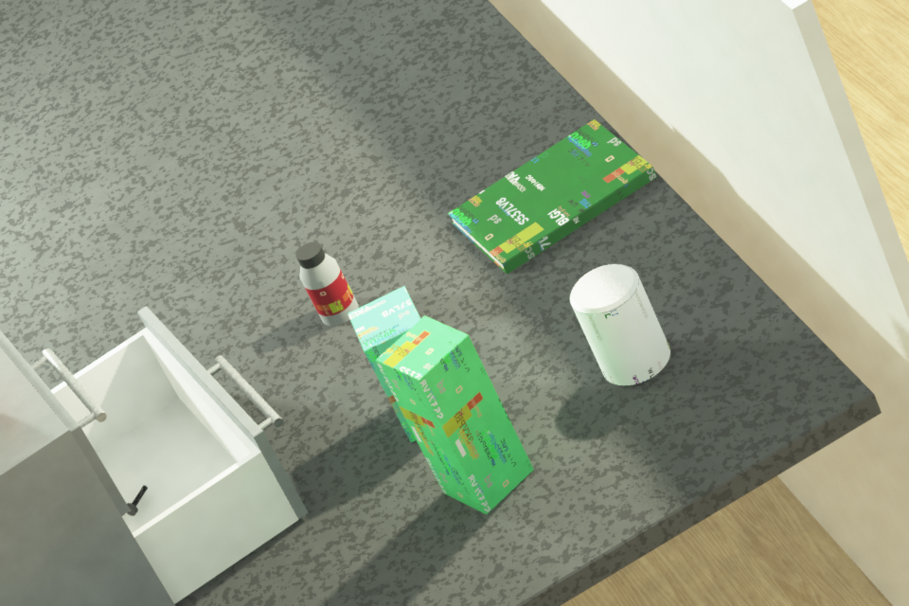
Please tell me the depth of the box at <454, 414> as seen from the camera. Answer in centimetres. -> 318cm
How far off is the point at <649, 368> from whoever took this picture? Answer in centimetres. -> 330cm
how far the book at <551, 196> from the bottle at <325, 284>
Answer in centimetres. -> 27cm
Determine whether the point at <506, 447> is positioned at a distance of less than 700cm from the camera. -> yes
